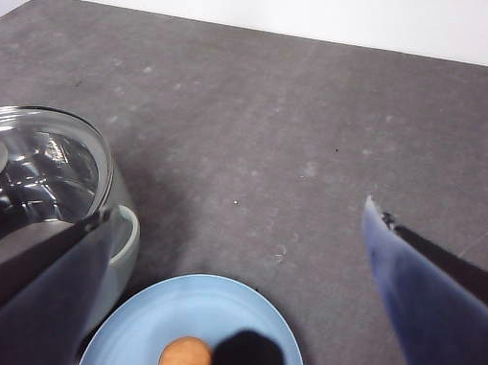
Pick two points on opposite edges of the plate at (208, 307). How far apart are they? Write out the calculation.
Real size ≈ 16.9 cm
Opposite edges: (105, 321), (285, 321)
Size in pixels = 285 - 105 = 180 px
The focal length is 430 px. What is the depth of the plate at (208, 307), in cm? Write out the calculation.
Depth = focal length × real size / size in pixels = 430 × 16.9 / 180 = 40.4 cm
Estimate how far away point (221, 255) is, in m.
0.48
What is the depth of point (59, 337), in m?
0.10
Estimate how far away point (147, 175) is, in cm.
57.7
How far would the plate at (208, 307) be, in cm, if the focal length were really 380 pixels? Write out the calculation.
Depth = focal length × real size / size in pixels = 380 × 16.9 / 180 = 35.7 cm
